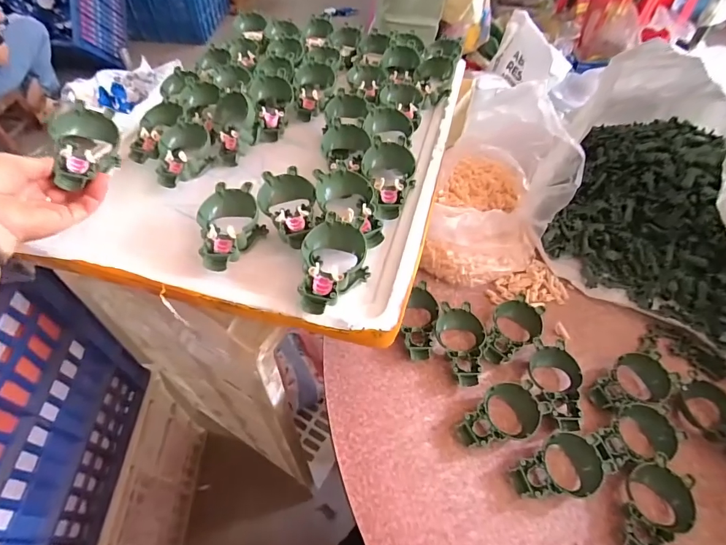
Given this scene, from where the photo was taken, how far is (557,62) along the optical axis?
2.081 m

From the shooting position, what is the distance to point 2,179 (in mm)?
325

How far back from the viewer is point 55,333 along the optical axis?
532 millimetres

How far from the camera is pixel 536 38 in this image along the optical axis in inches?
79.98

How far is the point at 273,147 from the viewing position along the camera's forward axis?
533 mm

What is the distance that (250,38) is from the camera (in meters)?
0.672

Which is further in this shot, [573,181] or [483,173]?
[483,173]

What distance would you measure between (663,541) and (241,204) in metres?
0.538

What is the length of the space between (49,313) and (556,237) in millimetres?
733

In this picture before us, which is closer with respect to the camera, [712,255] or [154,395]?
[712,255]

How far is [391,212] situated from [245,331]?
0.651ft

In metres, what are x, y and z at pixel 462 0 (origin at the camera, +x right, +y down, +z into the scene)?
(0.478, -1.312, 1.883)

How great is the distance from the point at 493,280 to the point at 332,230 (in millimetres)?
286

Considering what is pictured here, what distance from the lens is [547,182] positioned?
54.7 centimetres

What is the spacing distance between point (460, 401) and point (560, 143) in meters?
0.372

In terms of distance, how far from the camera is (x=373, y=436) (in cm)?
42.2

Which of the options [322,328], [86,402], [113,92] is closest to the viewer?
[322,328]

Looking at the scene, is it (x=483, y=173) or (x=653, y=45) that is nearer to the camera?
(x=653, y=45)

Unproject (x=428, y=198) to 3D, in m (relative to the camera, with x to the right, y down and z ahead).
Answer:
(0.075, -0.085, 0.448)

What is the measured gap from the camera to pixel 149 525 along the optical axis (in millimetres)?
817

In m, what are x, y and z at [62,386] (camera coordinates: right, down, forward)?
(-0.423, 0.161, 0.549)

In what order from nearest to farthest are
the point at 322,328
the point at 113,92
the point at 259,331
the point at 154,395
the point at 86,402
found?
the point at 322,328 < the point at 259,331 < the point at 86,402 < the point at 154,395 < the point at 113,92

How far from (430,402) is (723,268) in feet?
1.676
